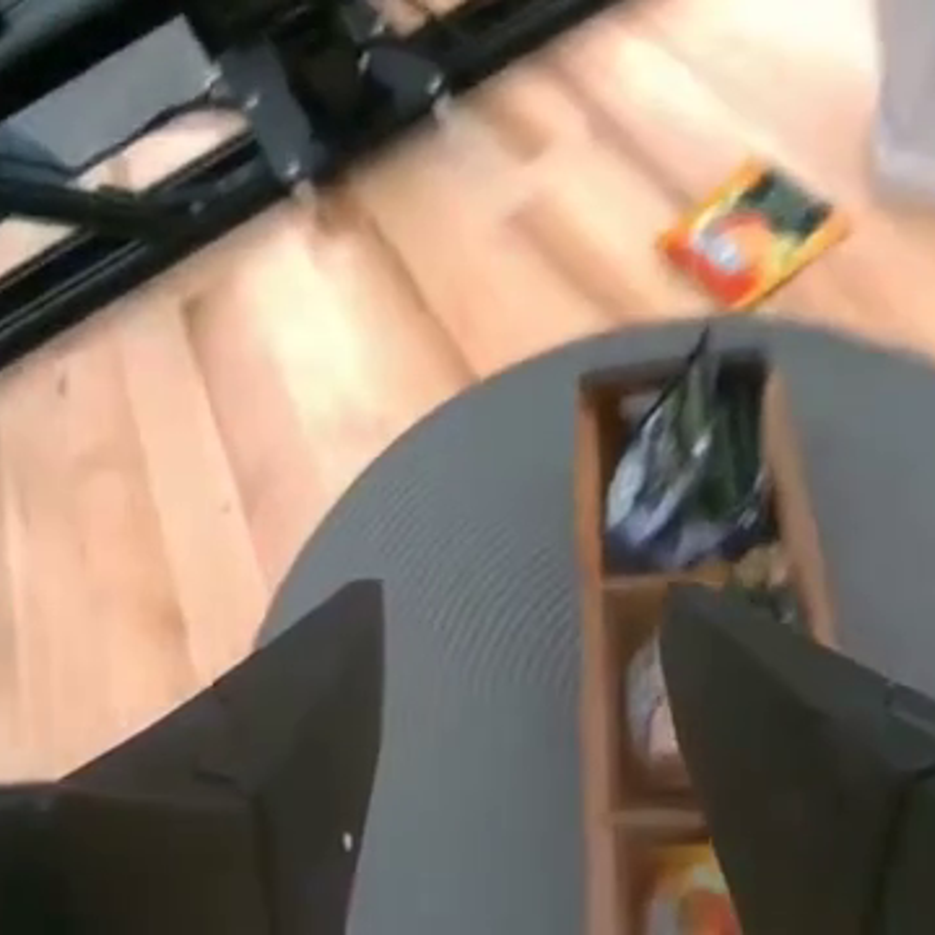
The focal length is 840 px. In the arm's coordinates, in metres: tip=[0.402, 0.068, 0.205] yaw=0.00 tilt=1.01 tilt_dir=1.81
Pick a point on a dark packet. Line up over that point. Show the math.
Dark packet: at (673, 468)
Where the gripper would land: (717, 879)
Error right in the picture ≈ 0.012 m, ignoring height (the point only appears left of the landing spot because of the viewpoint)
Error up in the picture ≈ 0.115 m
Picture right, in the arm's axes = (cos(yaw), sin(yaw)) = (cos(0.00), sin(0.00)) = (1.000, 0.000)
Picture up, in the arm's axes = (-sin(yaw), cos(yaw)) = (0.000, 1.000)
Move = error right · picture right + error up · picture up = 0.012 · (1.000, 0.000) + 0.115 · (0.000, 1.000) = (0.012, 0.115) m
New position = tip + move = (0.402, 0.068) + (0.012, 0.115) = (0.414, 0.183) m
Length of the move = √(0.012² + 0.115²) = 0.116 m
Lined up before moving (within 0.02 m)? 0.116 ≥ 0.02, so no
